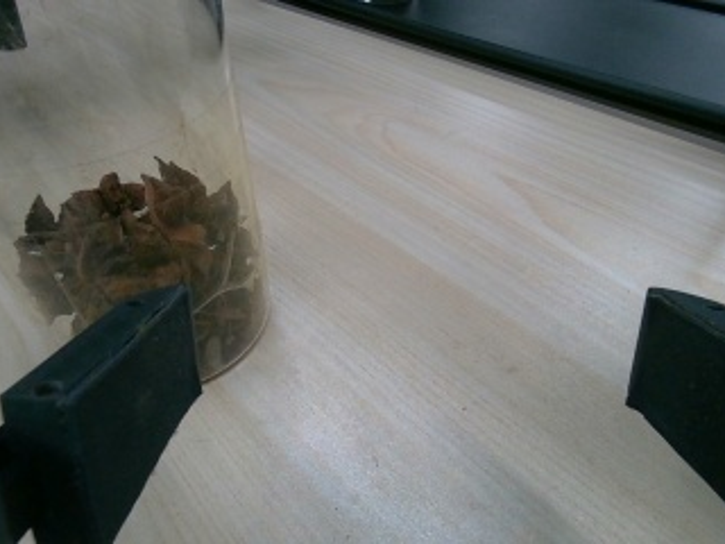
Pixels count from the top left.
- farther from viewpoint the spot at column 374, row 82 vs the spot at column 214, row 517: spot at column 374, row 82
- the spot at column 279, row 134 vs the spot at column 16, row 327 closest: spot at column 16, row 327
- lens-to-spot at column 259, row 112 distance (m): 0.263
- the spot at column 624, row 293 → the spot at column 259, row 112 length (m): 0.196
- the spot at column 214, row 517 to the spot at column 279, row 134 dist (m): 0.181
